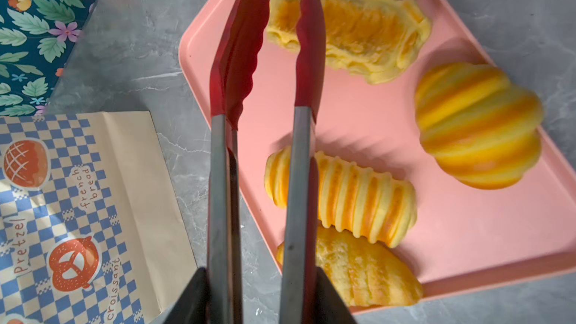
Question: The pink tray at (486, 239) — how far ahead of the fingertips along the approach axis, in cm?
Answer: 8.4 cm

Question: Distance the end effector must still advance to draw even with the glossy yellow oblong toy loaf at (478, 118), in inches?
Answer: 3.3 in

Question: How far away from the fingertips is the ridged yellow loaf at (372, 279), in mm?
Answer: 179 mm

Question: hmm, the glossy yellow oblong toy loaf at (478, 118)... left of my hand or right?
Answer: Right

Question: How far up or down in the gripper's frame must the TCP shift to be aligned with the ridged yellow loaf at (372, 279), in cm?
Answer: 12.1 cm down

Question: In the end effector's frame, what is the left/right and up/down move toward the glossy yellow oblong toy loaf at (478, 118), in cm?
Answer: 14.2 cm right; 2.5 cm up

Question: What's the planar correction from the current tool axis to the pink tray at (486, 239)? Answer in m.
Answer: 0.188 m right; 0.076 m down

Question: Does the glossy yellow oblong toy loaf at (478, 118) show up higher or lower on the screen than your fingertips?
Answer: Higher

